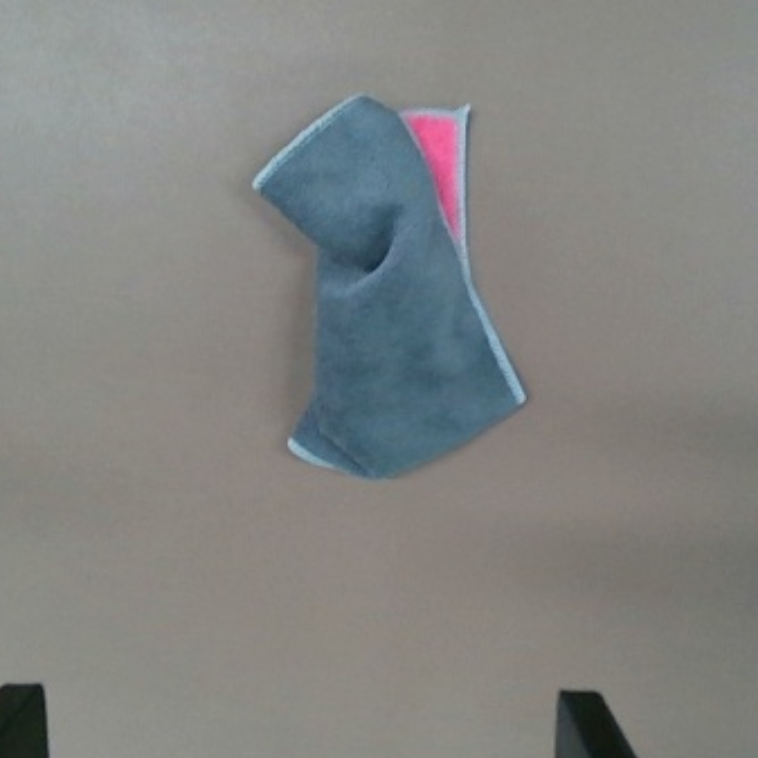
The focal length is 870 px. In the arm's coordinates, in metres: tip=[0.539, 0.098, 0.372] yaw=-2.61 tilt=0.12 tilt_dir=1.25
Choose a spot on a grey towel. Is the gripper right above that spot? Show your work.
Grey towel: at (414, 376)
Where the gripper would land: (397, 377)
Offset right in the image: about 0.010 m
Offset up in the image: about 0.000 m
Image right, in the arm's axes = (cos(yaw), sin(yaw)) = (cos(-2.61), sin(-2.61)) = (-0.862, -0.507)
Image up, in the arm's axes = (-sin(yaw), cos(yaw)) = (0.507, -0.862)
Move = offset right * image right + offset up * image up = 0.010 * (-0.862, -0.507) + 0.000 * (0.507, -0.862) = (-0.009, -0.005) m
Target = tip + move = (0.539, 0.098) + (-0.009, -0.005) = (0.530, 0.093) m
Distance to move = sqrt((-0.009)^2 + (-0.005)^2) = 0.010 m
Lined up (within 0.02 m)? 0.010 < 0.02, so yes
